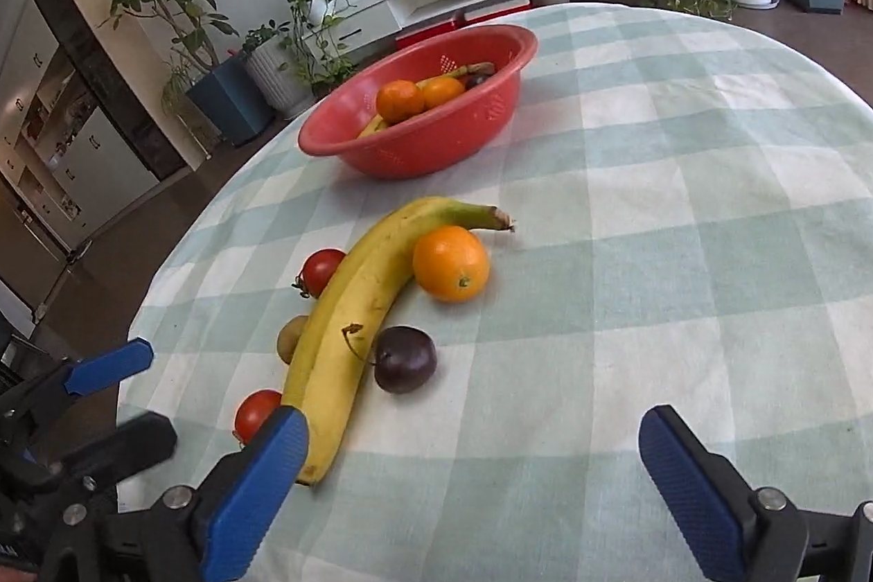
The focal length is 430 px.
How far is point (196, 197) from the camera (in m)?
2.180
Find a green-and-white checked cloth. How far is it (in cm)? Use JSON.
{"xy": [729, 245], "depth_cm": 16.9}
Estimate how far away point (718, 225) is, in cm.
17.8
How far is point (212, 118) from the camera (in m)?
2.154
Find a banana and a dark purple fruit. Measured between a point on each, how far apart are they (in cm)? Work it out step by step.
Banana: at (325, 371), depth ≈ 17.3 cm
Dark purple fruit: at (406, 358), depth ≈ 17.2 cm
Difference in the image plane ≈ 3.6 cm
Depth difference = 17.3 - 17.2 = 0.1 cm
Straight-line distance = sqrt(difference in the image plane^2 + depth difference^2) = sqrt(3.6^2 + 0.1^2) = 3.6 cm
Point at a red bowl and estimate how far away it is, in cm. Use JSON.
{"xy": [429, 142], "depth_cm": 25.4}
